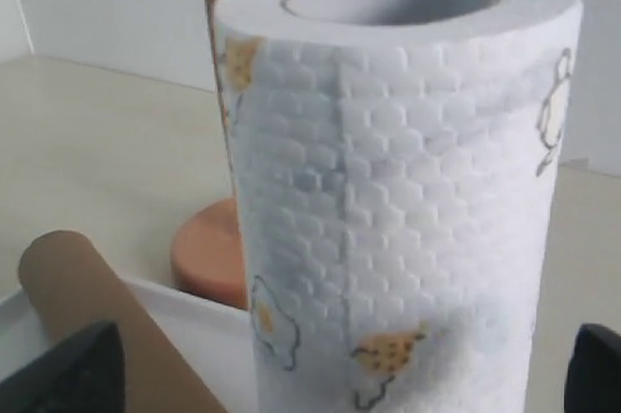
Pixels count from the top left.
Does the part of the tray at pixel (x=210, y=332) lie within pixel columns 0 to width / 2?
[A] no
[B] yes
Answer: B
Turning the image 90 degrees clockwise, in which half would the tray at pixel (x=210, y=332) land, top or bottom?
[A] bottom
[B] top
Answer: B
